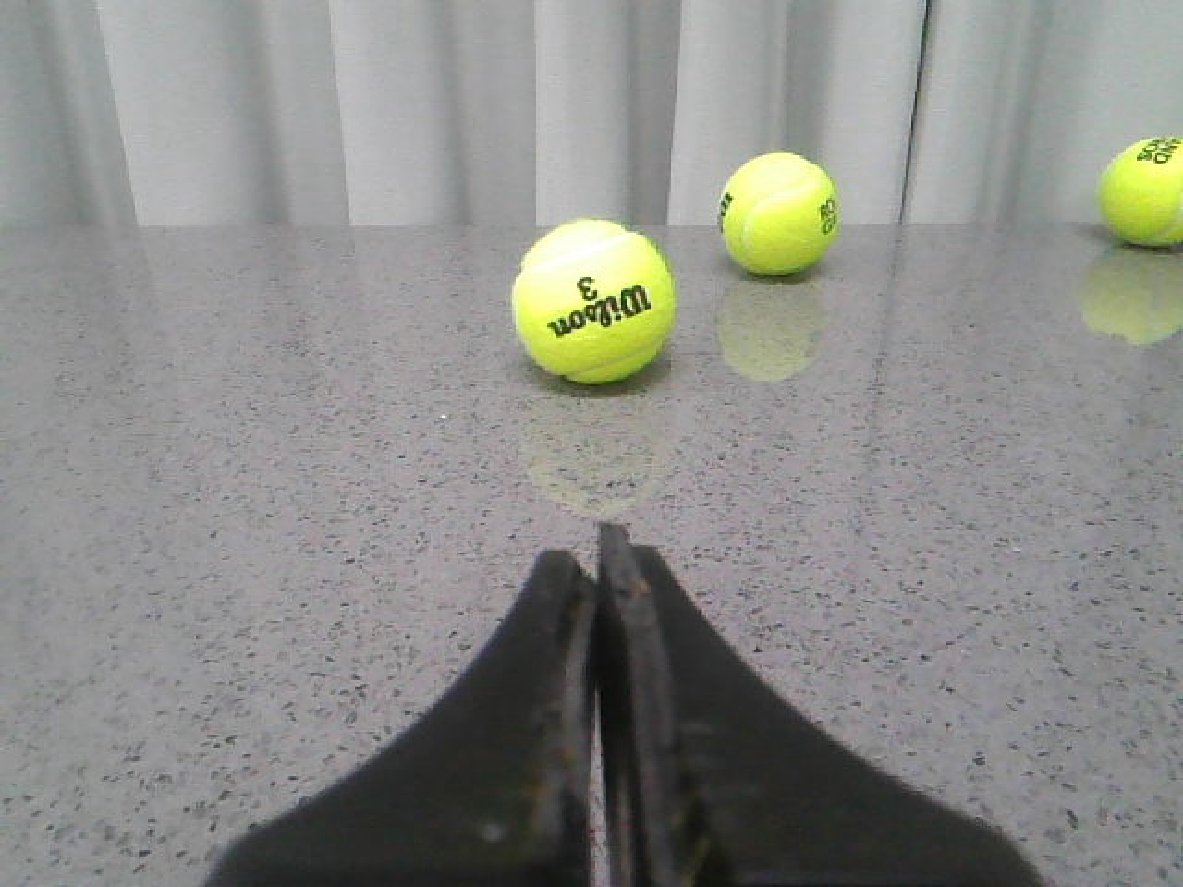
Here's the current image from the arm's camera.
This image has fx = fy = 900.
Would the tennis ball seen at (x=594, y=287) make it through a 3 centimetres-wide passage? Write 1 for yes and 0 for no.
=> 0
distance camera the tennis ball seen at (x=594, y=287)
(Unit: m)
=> around 0.354 metres
